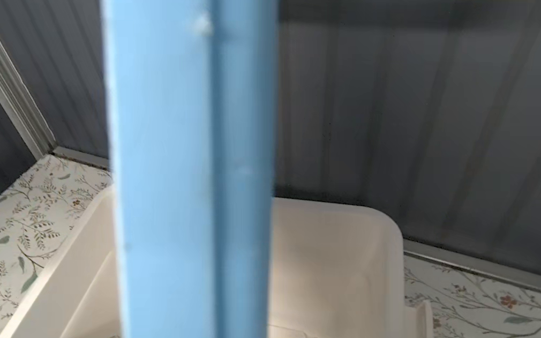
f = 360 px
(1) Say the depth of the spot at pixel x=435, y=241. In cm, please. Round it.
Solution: 55cm.
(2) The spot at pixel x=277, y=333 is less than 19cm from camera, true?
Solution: No.
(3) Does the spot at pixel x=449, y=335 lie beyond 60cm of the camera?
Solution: No.
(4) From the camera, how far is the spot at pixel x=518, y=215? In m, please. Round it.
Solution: 0.47m.
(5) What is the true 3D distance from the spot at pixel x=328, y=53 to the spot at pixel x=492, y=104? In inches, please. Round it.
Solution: 7in.
